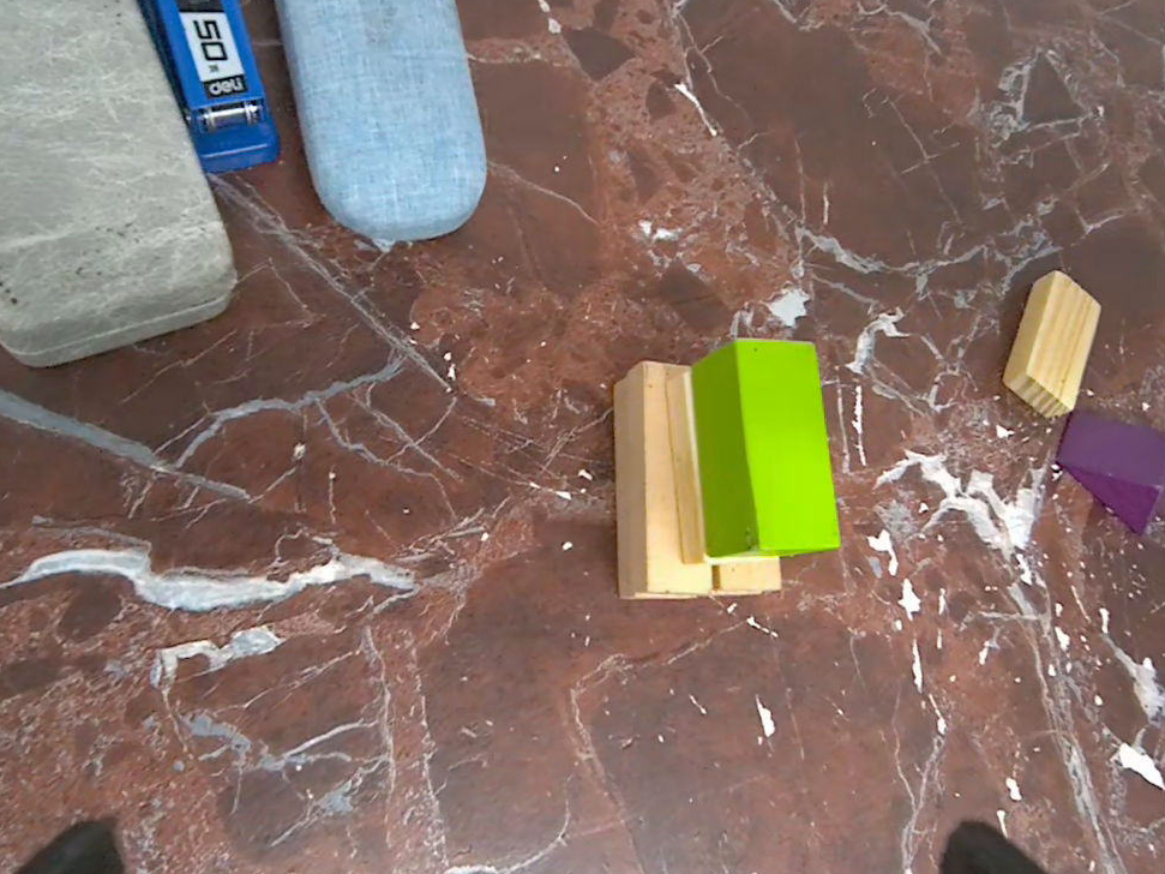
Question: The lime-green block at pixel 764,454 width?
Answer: 4.0 centimeters

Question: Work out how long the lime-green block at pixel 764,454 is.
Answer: 6.1 centimeters

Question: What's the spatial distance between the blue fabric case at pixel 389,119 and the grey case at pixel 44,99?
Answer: 9.9 centimeters

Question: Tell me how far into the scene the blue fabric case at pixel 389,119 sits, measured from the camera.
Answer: 26.7 centimeters

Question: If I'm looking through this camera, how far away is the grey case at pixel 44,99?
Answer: 23.4 centimeters

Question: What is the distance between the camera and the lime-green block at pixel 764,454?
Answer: 24.1 centimeters

